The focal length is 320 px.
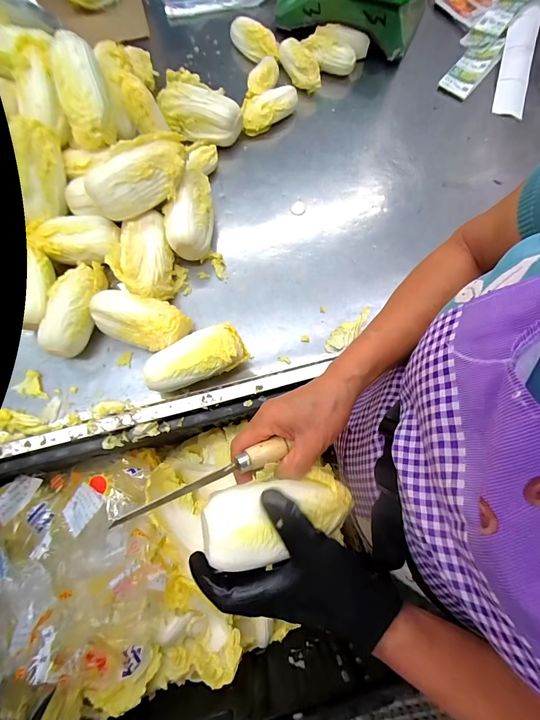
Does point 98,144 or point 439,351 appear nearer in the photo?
point 439,351

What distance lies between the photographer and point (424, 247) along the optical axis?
1.878 ft

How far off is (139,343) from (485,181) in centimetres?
68.0

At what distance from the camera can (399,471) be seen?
259mm

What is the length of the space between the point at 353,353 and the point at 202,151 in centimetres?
49.2

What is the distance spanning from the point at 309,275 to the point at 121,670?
637 mm

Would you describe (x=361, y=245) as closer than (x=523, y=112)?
Yes

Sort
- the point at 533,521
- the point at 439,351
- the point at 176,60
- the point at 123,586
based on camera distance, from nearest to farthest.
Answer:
the point at 533,521 < the point at 439,351 < the point at 123,586 < the point at 176,60

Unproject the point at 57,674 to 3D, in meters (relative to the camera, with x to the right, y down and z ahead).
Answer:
(-0.292, 0.432, 0.447)

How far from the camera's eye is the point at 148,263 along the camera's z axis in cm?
48.8

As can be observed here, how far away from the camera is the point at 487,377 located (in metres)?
0.19

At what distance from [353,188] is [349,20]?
0.38 meters

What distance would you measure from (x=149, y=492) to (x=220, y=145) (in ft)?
2.07

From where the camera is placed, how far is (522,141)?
0.64 m

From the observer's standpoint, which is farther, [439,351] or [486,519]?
[439,351]

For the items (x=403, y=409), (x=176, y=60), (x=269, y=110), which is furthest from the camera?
(x=176, y=60)

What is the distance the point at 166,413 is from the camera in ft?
1.49

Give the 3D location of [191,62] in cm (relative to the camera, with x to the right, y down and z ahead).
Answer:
(-17.4, -66.1, 72.1)

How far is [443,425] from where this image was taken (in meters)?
0.21

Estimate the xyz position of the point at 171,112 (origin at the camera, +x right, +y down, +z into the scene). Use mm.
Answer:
(-180, -450, 590)

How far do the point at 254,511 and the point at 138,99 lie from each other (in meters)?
0.66

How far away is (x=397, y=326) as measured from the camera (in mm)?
324

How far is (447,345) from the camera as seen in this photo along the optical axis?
0.713ft
